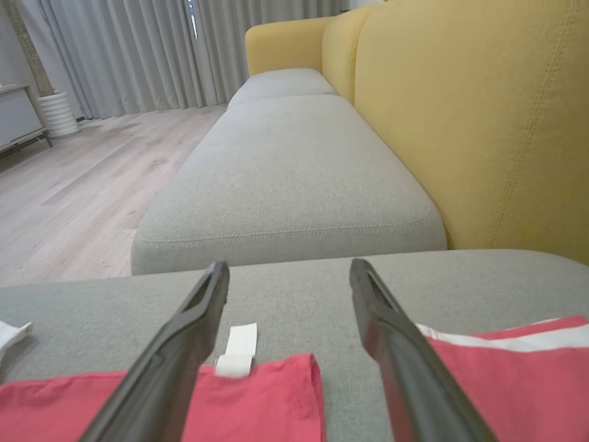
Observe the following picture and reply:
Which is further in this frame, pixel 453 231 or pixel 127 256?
pixel 127 256

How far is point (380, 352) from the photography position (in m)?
0.08

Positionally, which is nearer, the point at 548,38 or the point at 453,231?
the point at 548,38

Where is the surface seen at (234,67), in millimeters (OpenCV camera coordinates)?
(-629, -1593, 3239)

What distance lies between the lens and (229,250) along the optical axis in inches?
19.24

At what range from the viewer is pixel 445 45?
21.97 inches

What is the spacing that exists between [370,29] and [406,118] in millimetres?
590

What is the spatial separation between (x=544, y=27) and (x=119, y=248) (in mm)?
1233

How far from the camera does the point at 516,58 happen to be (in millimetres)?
390

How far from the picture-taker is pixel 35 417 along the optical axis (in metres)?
0.20

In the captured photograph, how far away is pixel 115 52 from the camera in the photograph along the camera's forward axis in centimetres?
313.7

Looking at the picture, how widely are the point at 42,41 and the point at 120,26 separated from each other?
74.0 cm

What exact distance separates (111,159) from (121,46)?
180.4cm

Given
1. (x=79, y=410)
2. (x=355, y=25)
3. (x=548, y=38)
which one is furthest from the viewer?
(x=355, y=25)

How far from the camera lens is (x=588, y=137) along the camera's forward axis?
36.5cm

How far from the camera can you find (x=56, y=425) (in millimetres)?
190

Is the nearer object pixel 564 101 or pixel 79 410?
pixel 79 410

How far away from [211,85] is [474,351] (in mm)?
3623

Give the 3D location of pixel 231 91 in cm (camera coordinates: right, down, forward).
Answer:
(-67.9, -139.3, 334.6)

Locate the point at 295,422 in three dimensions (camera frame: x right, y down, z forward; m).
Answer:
(0.001, 0.132, 0.188)

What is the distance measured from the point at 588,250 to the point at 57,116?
3530 millimetres

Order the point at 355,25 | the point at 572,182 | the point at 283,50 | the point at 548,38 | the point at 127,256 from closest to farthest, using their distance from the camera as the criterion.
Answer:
1. the point at 548,38
2. the point at 572,182
3. the point at 127,256
4. the point at 355,25
5. the point at 283,50

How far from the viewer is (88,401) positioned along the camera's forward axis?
0.20m
